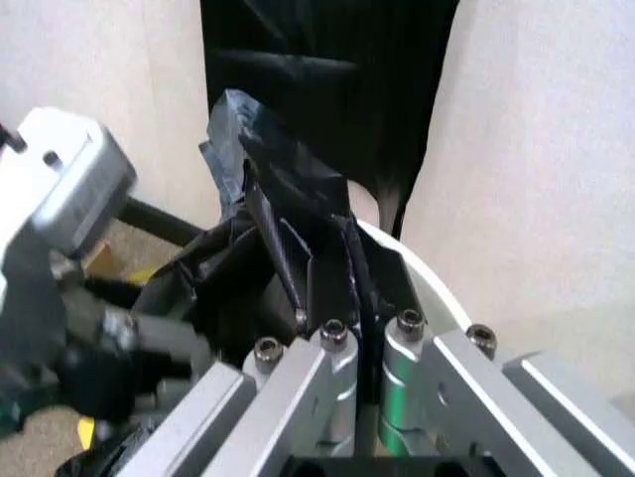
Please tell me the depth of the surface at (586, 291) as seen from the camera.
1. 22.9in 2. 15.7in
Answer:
2. 15.7in
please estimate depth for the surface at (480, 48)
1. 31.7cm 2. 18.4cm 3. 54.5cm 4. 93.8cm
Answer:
1. 31.7cm
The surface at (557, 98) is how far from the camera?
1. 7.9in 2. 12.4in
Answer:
2. 12.4in
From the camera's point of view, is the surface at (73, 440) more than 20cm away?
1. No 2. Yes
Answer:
2. Yes
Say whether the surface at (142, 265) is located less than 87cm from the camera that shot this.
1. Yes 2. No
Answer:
1. Yes
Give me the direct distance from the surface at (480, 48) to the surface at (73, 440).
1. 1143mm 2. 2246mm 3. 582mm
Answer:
3. 582mm
